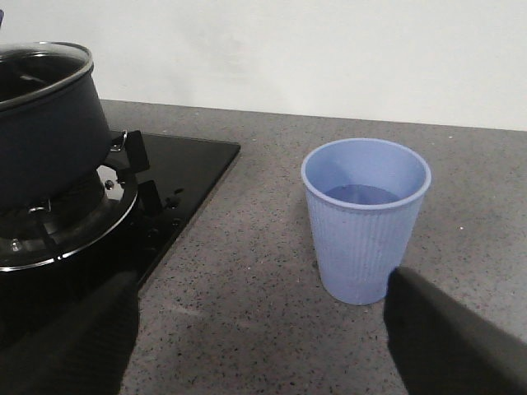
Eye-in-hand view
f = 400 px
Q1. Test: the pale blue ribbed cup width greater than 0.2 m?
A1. no

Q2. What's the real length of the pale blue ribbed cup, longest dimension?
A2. 0.119 m

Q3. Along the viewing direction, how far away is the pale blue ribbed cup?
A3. 0.253 m

